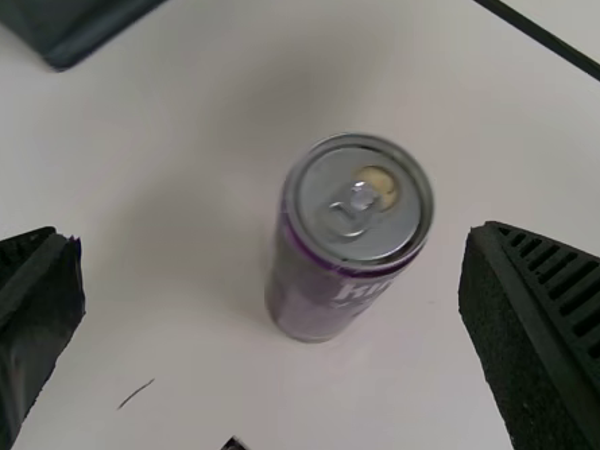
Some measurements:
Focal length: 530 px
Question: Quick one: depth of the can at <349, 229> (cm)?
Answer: It's about 20.0 cm away.

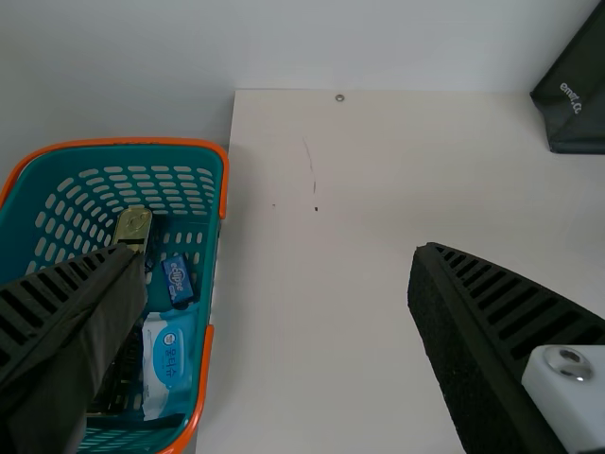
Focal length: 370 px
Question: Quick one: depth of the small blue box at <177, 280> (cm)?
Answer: It's about 57.1 cm away.

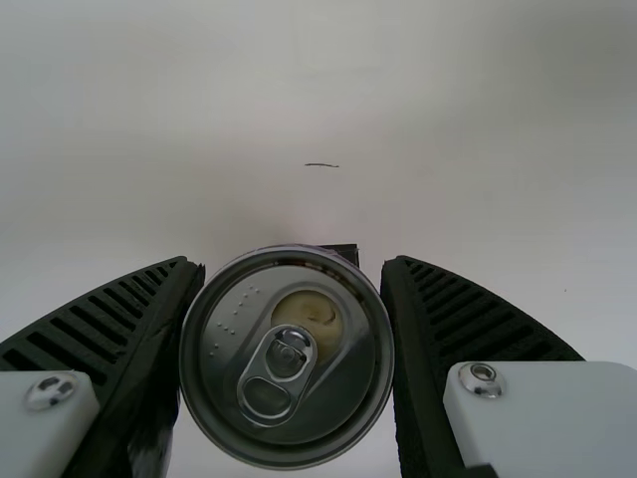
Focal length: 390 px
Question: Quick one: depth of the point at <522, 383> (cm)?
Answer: It's about 6.8 cm away.

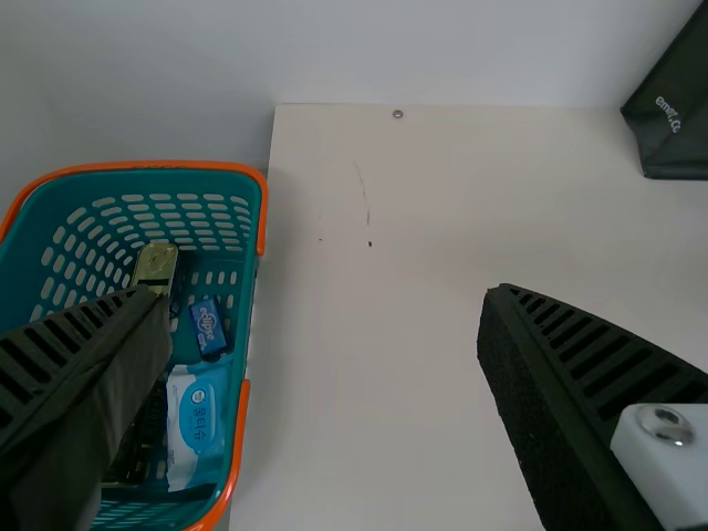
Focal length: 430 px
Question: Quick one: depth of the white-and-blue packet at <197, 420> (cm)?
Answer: It's about 48.9 cm away.

